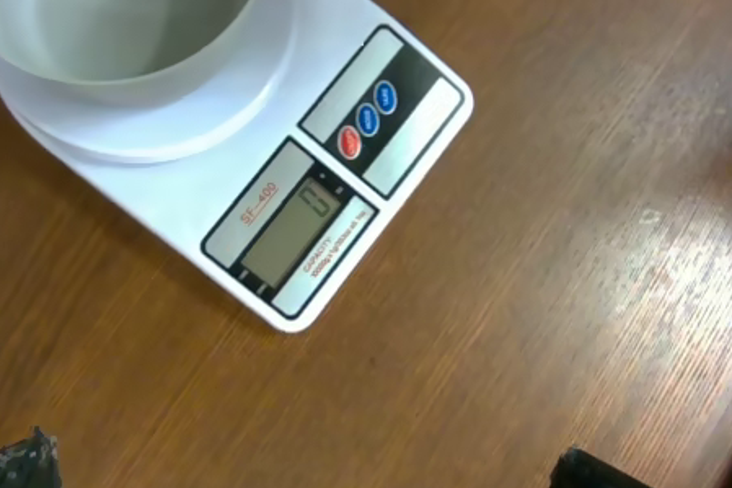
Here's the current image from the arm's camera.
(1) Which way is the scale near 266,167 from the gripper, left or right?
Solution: left
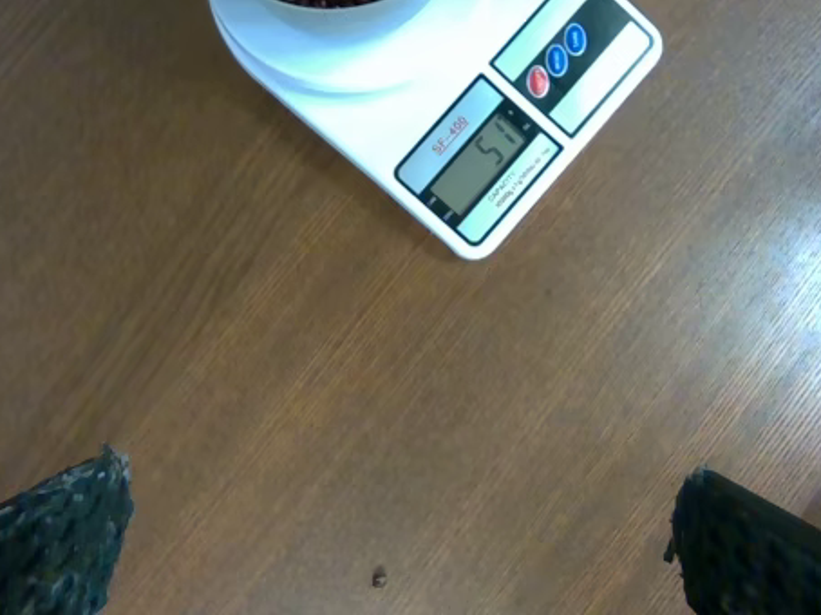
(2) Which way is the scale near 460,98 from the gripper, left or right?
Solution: right
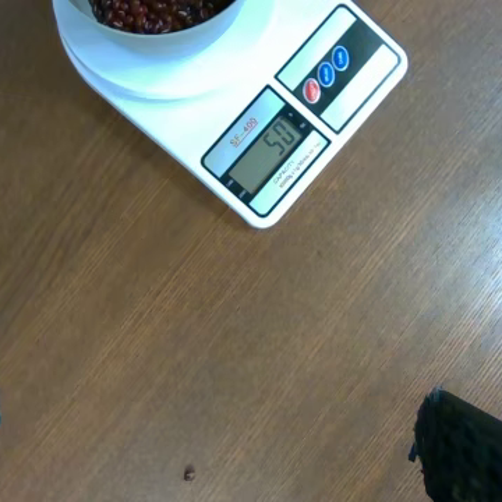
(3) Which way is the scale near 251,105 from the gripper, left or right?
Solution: right
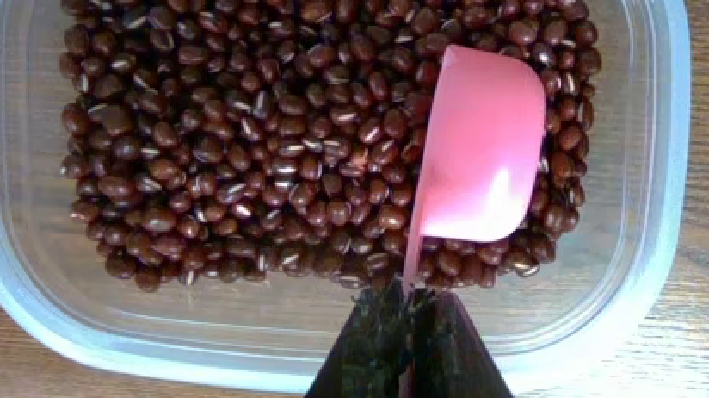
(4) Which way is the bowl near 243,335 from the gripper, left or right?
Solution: left
